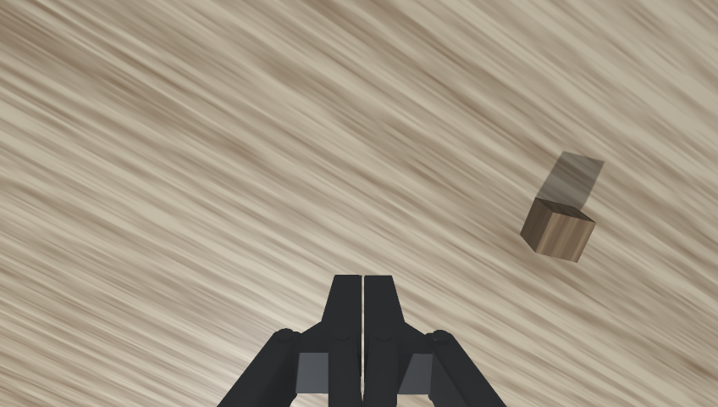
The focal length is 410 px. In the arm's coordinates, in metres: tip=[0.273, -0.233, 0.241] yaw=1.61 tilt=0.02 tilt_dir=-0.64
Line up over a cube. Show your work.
Cube: pixel (556, 230)
Going straight down, the gripper lands at: (366, 178)
Error right in the picture ~ 0.121 m
Error up in the picture ~ -0.025 m
Picture right, in the arm's axes = (cos(yaw), sin(yaw)) = (cos(1.61), sin(1.61)) = (-0.039, 0.999)
Picture up, in the arm's axes = (-sin(yaw), cos(yaw)) = (-0.999, -0.039)
Move = error right * picture right + error up * picture up = 0.121 * (-0.039, 0.999) + (-0.025) * (-0.999, -0.039) = (0.020, 0.122) m
Target = tip + move = (0.273, -0.233) + (0.020, 0.122) = (0.293, -0.111) m
Length of the move = sqrt(0.020**2 + 0.122**2) = 0.124 m
Lined up to begin with (within 0.02 m)? 0.124 >= 0.02, so no
